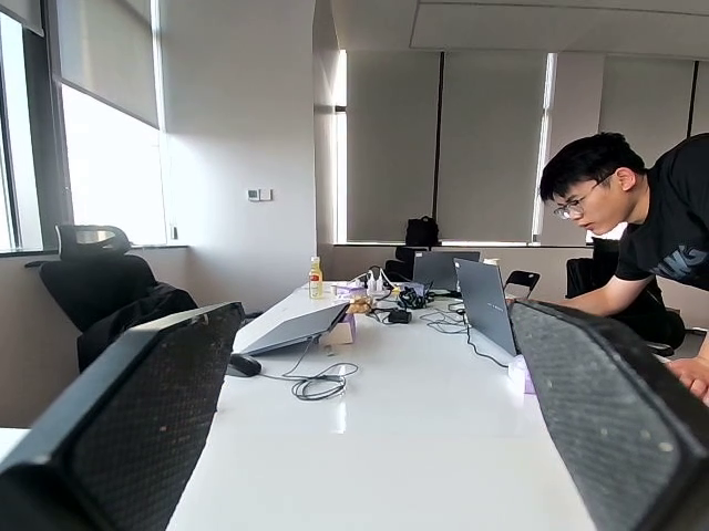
* **point x=669, y=270 camera distance:** 90 cm
* **camera range to point x=59, y=168:** 143 cm
* **range point x=472, y=294 to point x=669, y=180:** 55 cm
* **point x=387, y=382 camera distance:** 68 cm
* **depth reading for point x=669, y=180:** 83 cm
